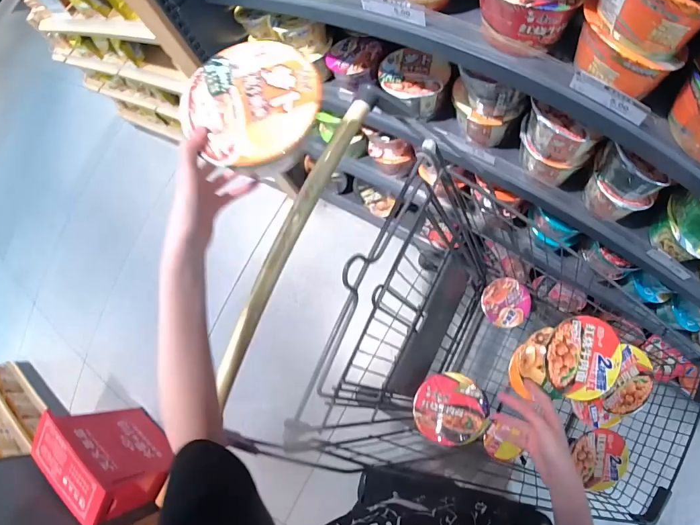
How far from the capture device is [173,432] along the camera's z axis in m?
0.35

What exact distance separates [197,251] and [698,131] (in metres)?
0.56

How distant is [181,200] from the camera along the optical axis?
0.35 meters

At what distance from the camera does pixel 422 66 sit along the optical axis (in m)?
0.69

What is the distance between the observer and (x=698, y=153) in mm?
361

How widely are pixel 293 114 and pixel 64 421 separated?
132.8 centimetres

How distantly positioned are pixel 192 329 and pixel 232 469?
0.14 m

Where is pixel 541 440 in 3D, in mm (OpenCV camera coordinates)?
(224, 209, 418)

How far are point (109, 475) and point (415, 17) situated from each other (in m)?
1.36

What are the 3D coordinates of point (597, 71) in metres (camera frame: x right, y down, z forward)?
(0.271, -0.236, 0.381)

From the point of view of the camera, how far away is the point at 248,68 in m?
0.36

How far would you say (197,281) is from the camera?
1.240ft

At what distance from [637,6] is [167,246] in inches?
19.44

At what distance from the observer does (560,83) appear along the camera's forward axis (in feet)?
1.45

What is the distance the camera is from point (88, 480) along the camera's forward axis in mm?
911

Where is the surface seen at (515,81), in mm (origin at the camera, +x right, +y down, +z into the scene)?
(223, -270, 521)

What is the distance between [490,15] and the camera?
424 millimetres
